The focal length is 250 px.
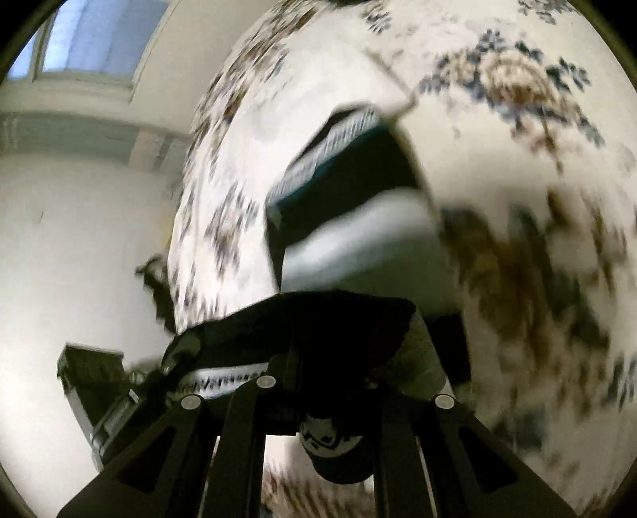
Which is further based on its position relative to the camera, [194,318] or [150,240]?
[150,240]

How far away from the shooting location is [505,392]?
113mm

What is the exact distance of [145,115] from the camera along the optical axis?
42.14 inches

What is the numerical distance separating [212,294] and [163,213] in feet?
5.70

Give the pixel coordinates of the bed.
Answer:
(517, 119)

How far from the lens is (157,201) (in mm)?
1688

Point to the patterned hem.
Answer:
[223,380]

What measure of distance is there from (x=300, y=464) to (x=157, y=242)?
1921mm

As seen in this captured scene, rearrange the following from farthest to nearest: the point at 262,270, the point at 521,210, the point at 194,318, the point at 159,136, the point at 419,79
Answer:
the point at 159,136
the point at 194,318
the point at 262,270
the point at 419,79
the point at 521,210

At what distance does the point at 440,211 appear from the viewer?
0.545ft

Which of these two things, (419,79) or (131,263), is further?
(131,263)

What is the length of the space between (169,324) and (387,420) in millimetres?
1580

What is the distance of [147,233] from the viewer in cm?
157.6

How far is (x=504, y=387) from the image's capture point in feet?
0.38

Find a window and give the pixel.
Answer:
[92,43]

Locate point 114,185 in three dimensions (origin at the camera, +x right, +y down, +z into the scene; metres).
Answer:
(-1.626, -0.692, 1.371)

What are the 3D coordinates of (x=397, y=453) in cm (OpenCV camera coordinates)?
(2.1, 4.7, 4.9)

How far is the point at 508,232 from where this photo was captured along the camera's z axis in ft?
0.42

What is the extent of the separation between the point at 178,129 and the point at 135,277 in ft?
3.59

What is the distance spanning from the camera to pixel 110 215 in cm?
134.6
